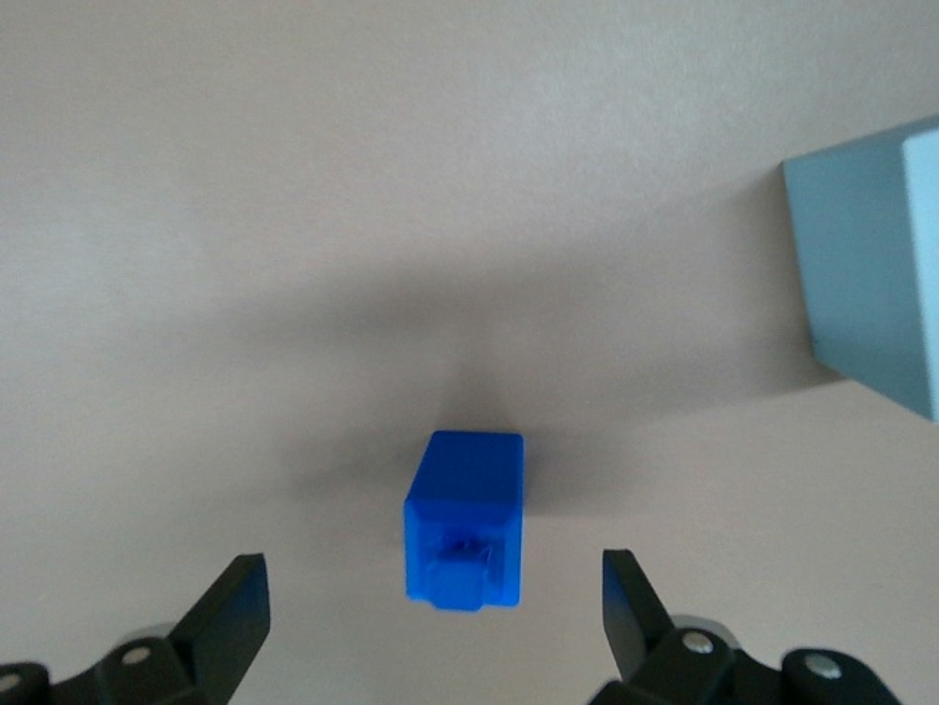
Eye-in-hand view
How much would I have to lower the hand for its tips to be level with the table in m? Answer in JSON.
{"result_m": 0.123}
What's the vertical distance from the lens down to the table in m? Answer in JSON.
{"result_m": 0.258}
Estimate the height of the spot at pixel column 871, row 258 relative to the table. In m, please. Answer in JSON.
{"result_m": 0.057}
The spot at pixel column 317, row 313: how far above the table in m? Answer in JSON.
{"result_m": 0.000}
